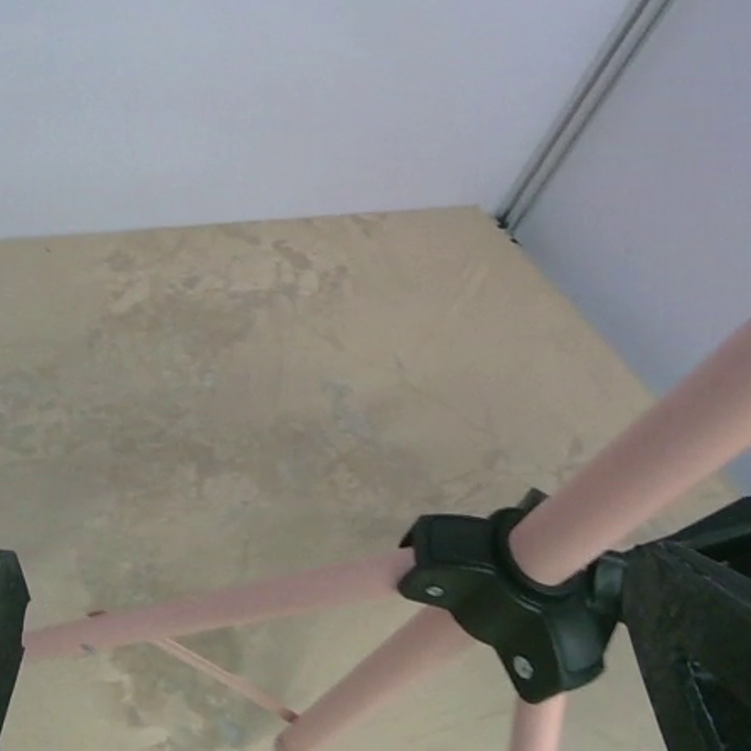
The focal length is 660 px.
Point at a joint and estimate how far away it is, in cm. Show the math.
Position in the image: (551, 632)
Opposite edges: (441, 515), (603, 655)
Span in the image = √((603 − 441)² + (655 − 515)²) = 214 px
Real span ≈ 5.8 cm
Depth = focal length × real span ÷ span in the image = 660 × 5.8 ÷ 214 = 17.9 cm
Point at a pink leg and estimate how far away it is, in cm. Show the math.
Position in the image: (539, 721)
Opposite edges: (514, 723), (563, 723)
Span in the image = 563 − 514 = 49 px
Real span ≈ 1.4 cm
Depth = focal length × real span ÷ span in the image = 660 × 1.4 ÷ 49 = 18.9 cm
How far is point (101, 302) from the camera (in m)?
0.556
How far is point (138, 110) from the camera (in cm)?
53.8
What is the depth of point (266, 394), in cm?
55.0
